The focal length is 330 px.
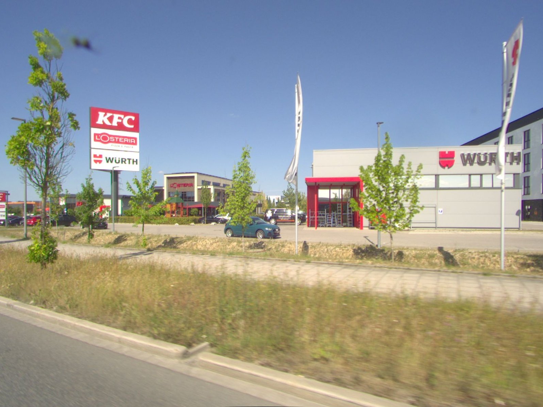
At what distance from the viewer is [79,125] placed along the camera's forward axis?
8.33m

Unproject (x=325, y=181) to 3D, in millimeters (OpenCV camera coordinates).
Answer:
(4620, -1781, 28750)

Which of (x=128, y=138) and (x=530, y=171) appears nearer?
(x=530, y=171)

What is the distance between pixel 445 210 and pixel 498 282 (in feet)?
77.4

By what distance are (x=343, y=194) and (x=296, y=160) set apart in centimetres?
2178

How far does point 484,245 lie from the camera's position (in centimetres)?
1732

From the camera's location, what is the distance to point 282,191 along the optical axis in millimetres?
45444

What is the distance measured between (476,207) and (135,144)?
54.7 metres

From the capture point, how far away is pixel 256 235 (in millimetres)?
21618

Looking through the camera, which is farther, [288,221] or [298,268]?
[288,221]

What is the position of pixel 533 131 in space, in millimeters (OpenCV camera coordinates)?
(36017, -9535, 47094)

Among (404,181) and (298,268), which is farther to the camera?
(404,181)

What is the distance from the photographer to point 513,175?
27.6 metres

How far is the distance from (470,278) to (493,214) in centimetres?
2480

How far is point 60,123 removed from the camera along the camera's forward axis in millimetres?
8393

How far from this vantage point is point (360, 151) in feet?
95.2

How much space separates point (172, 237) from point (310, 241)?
34.8 ft

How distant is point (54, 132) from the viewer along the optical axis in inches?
319

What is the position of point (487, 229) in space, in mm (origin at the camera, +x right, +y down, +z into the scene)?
(17571, 2050, 27587)

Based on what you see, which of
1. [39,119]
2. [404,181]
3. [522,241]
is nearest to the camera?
[39,119]

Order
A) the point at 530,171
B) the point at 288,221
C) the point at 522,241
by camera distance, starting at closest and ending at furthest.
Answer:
the point at 522,241 → the point at 288,221 → the point at 530,171

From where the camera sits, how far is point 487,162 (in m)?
27.6

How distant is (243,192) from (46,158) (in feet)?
29.2
